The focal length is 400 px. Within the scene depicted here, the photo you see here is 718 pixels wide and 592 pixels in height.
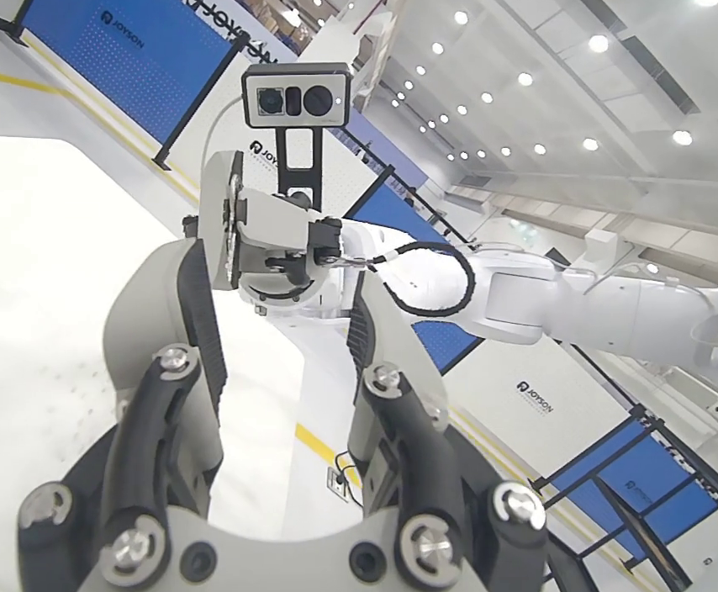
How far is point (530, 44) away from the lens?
497.2 centimetres

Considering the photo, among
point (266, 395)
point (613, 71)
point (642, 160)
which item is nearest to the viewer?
point (266, 395)

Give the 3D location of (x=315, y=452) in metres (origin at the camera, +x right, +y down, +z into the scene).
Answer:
(-0.202, 0.737, 1.896)

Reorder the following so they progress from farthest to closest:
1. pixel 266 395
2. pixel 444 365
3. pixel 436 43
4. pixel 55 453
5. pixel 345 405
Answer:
1. pixel 436 43
2. pixel 444 365
3. pixel 345 405
4. pixel 266 395
5. pixel 55 453

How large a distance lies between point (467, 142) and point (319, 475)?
21.032 feet

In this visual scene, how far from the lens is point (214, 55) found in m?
2.748

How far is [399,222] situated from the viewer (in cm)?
323.0

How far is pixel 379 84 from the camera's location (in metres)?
6.533

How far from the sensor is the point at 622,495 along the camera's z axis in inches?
157.96

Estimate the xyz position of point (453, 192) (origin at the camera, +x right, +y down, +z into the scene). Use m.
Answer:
(1.515, -1.680, 6.761)

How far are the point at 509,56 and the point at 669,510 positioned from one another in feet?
17.294

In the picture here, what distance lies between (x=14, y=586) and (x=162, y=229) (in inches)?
22.67

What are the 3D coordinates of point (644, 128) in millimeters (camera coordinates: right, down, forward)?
(3323, -1954, 5013)

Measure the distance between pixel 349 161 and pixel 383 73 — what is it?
169.87 inches

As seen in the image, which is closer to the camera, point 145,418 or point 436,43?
point 145,418

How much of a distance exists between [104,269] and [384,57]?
697.2 cm

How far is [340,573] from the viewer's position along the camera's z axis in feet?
0.186

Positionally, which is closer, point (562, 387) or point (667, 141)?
point (562, 387)

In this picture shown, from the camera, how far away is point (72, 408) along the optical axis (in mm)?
303

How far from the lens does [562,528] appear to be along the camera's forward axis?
375.7cm

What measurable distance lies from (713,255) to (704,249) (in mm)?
122

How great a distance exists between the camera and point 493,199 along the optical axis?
6480mm

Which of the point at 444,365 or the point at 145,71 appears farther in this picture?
the point at 444,365
